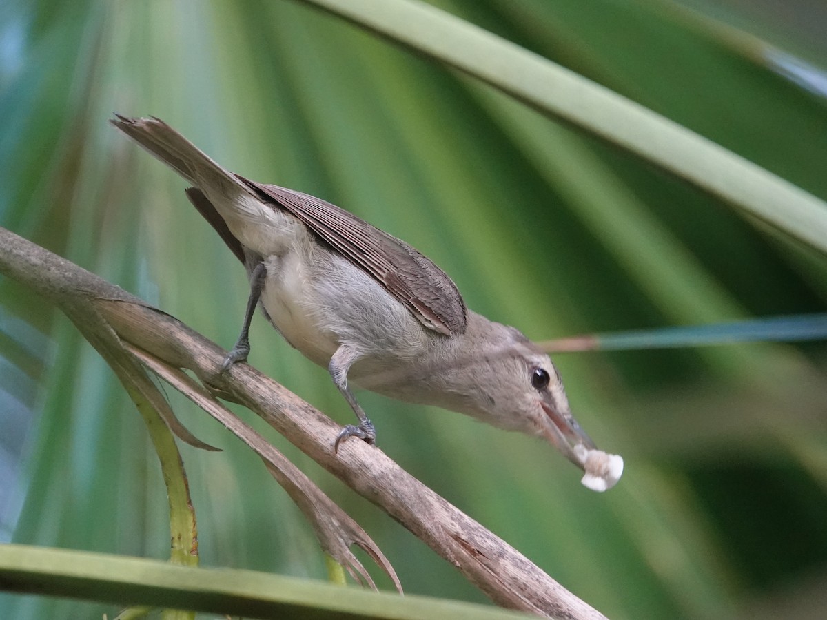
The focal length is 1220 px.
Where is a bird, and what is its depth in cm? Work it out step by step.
Pixel: (375, 308)
Opposite edges: (114, 122), (619, 478)
Span in pixels = √((619 - 114)² + (478 - 122)²) = 618 px
Actual span ≈ 13.5 cm
Depth = focal length × actual span / span in pixels = 1220 × 13.5 / 618 = 26.7 cm
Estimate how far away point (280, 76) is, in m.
0.24
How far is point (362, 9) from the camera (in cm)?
15.2
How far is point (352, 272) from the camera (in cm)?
27.1
